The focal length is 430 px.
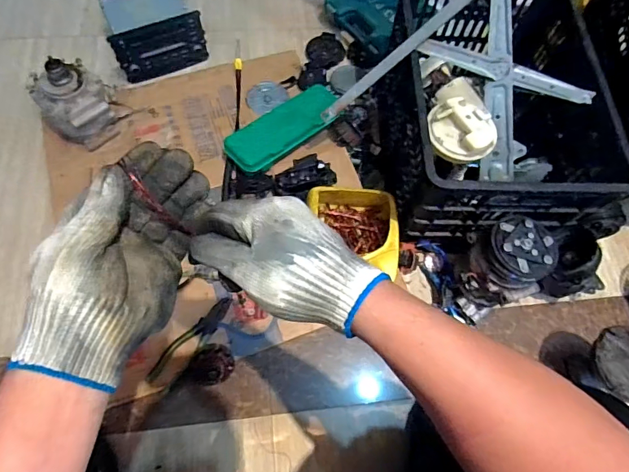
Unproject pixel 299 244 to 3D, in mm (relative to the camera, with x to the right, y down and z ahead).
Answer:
(-10, 6, 278)

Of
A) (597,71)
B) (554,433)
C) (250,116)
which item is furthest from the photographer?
(250,116)

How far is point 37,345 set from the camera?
9.96 inches

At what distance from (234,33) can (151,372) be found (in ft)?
2.821

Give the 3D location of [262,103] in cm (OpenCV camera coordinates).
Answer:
(-12.4, -31.7, 102.5)

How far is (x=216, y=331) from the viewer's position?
798 millimetres

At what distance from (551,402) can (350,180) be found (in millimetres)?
726

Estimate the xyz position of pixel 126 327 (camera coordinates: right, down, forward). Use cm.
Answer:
(-12.3, 6.0, 28.0)

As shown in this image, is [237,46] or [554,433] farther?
[237,46]

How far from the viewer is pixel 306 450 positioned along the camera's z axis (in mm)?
743

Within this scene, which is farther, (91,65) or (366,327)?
(91,65)

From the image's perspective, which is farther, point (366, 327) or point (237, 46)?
point (237, 46)

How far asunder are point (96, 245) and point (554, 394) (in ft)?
0.967

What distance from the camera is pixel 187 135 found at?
0.989 metres

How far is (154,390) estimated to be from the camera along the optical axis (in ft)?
2.473

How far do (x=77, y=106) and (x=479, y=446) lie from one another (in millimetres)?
939

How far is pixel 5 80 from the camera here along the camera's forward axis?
1.042m

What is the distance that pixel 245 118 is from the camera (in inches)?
39.70

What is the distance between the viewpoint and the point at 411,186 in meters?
0.790

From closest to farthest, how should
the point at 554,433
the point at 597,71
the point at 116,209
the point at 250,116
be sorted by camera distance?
the point at 554,433 → the point at 116,209 → the point at 597,71 → the point at 250,116

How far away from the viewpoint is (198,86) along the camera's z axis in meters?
1.044

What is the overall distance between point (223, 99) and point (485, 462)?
0.952 meters
